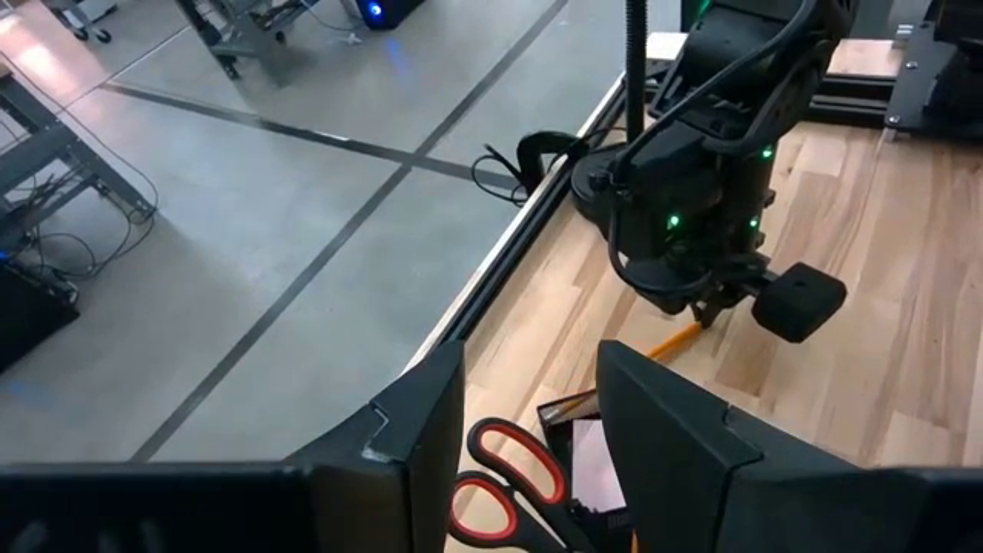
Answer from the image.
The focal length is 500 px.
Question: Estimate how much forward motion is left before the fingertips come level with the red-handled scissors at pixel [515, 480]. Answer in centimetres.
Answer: 14.6 cm

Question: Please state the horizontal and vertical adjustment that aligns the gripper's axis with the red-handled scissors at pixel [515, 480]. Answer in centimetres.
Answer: right by 0.2 cm, down by 16.2 cm

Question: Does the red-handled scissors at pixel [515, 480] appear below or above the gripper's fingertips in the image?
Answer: below

